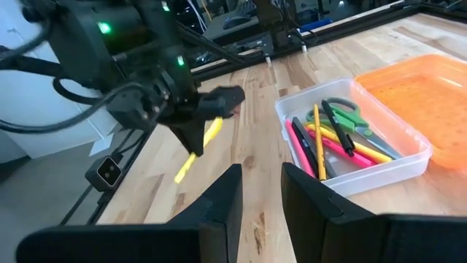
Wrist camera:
Question: An instruction says 'move ___ from the scissors near <354, 124> to reach the yellow marker near <213, 131>' in the camera's view. Which word would make it wrong, right or left?
Answer: Right

Question: If this photo were flipped horizontally, would the yellow marker near <213, 131> appear on the left or right side of the gripper?
Answer: Right

Question: To slide the pink pen near <357, 159> away from the centre of the photo, which side of it should you push on, left or right?
Answer: Left

Question: Is the statement 'the pink pen near <357, 159> is to the right of the gripper, as the camera sees it' false or true?
Answer: True

Question: If you swept your gaze across the photo from one side edge to the other, which edge, left or right, should you start from to reach the scissors near <354, 124> as late as possible?
Answer: Left

